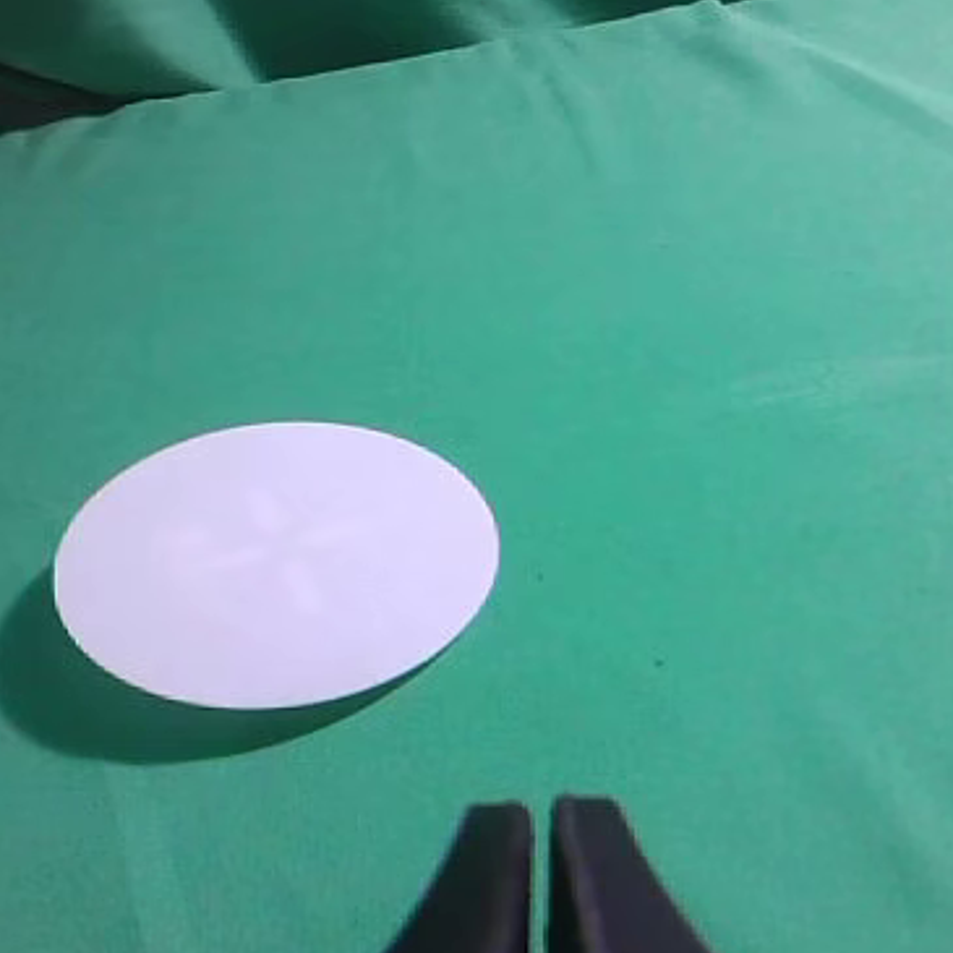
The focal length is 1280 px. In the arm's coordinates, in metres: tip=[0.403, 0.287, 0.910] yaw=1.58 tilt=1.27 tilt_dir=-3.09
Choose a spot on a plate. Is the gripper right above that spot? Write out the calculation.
Plate: at (275, 562)
Where the gripper would land: below the image
Offset right in the image ~ -0.083 m
Offset up in the image ~ 0.195 m
Image right, in the arm's axes = (cos(yaw), sin(yaw)) = (cos(1.58), sin(1.58)) = (-0.009, 1.000)
Image up, in the arm's axes = (-sin(yaw), cos(yaw)) = (-1.000, -0.009)
Move = offset right * image right + offset up * image up = -0.083 * (-0.009, 1.000) + 0.195 * (-1.000, -0.009) = (-0.194, -0.085) m
New position = tip + move = (0.403, 0.287) + (-0.194, -0.085) = (0.209, 0.202) m
Distance to move = sqrt((-0.194)**2 + (-0.085)**2) = 0.212 m
Lined up (within 0.02 m)? 0.212 >= 0.02, so no
